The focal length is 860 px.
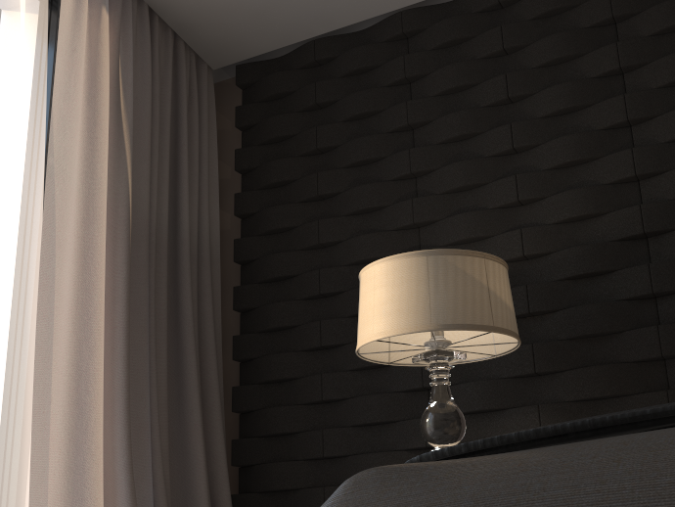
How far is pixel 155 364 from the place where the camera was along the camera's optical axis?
116 inches

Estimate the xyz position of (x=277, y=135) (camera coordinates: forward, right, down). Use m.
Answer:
(3.54, -0.24, -0.48)

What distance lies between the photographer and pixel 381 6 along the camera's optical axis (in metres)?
3.38

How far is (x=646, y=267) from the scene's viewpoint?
104 inches

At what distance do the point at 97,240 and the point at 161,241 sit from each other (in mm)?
423

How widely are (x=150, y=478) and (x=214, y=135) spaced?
1542 mm

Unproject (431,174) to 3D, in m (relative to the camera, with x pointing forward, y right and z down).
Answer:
(3.16, 0.35, -0.29)

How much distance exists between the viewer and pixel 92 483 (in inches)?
100.0

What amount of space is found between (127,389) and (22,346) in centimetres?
35

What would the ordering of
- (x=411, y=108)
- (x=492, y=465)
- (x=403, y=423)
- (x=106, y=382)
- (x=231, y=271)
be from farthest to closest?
(x=231, y=271) > (x=411, y=108) > (x=403, y=423) > (x=106, y=382) > (x=492, y=465)

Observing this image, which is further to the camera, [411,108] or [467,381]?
[411,108]

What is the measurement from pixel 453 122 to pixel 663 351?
44.3 inches

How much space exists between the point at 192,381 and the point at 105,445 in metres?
0.46

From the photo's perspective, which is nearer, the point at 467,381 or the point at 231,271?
the point at 467,381

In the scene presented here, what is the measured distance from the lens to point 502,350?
98.9 inches

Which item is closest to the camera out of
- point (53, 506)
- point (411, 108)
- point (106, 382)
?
point (53, 506)

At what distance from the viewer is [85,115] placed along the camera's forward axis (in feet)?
9.59

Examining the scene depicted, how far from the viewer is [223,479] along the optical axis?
3134mm

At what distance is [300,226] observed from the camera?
11.1 feet

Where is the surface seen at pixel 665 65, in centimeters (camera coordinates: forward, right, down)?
(279, 109, -62)

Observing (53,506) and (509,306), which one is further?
(53,506)

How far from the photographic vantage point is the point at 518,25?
3116mm

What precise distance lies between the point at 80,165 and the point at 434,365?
4.40 ft
